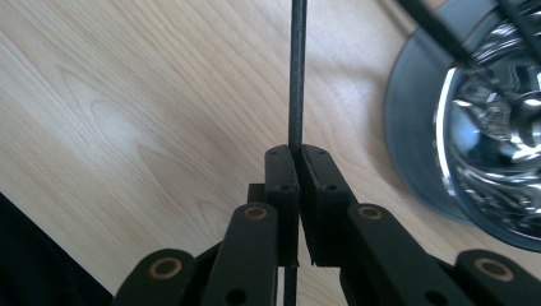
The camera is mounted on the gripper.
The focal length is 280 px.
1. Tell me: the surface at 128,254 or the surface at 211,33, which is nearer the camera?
surface at 211,33
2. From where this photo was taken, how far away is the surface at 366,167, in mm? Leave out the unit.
188
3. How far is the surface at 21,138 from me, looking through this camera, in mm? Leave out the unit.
193
